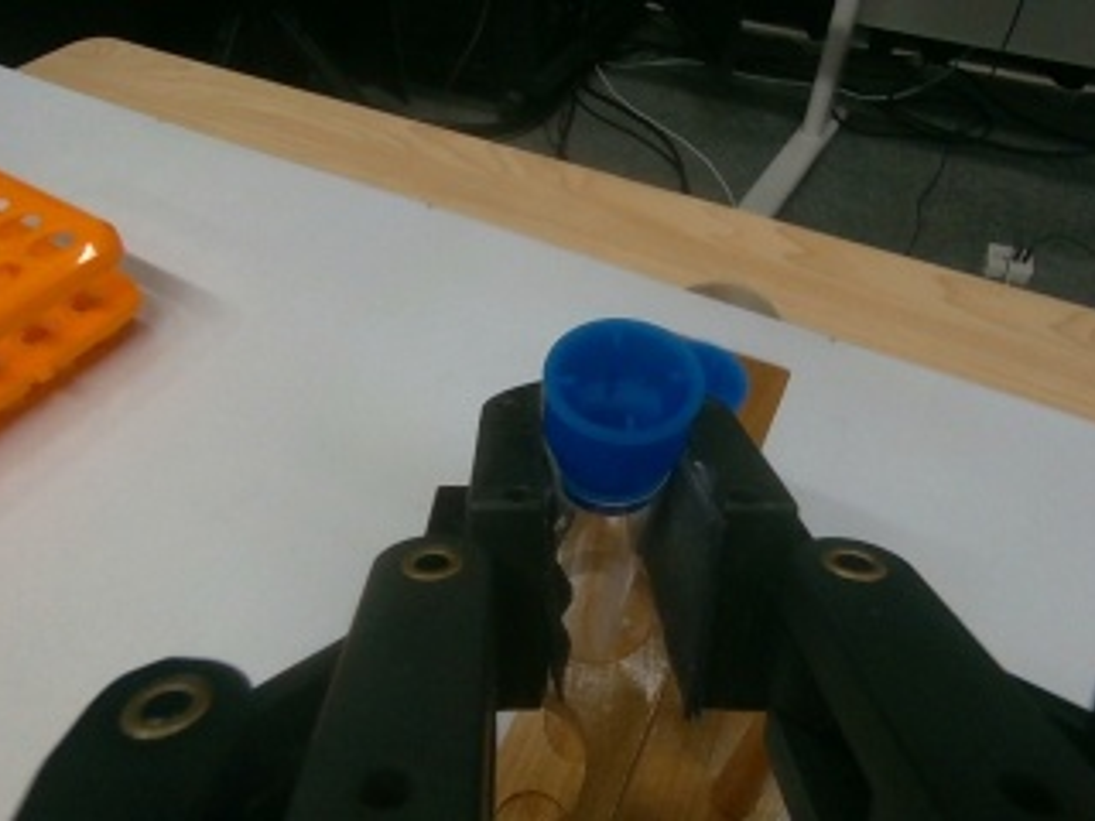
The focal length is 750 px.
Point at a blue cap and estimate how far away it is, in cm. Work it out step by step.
Position in the image: (621, 371)
Opposite edges: (624, 319), (624, 507)
Size in pixels = 507 − 319 = 188 px
Physical size ≈ 2.2 cm
Depth = focal length × physical size ÷ size in pixels = 750 × 2.2 ÷ 188 = 8.8 cm
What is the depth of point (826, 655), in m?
0.060
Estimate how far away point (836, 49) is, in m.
1.413
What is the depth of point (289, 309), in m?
0.324
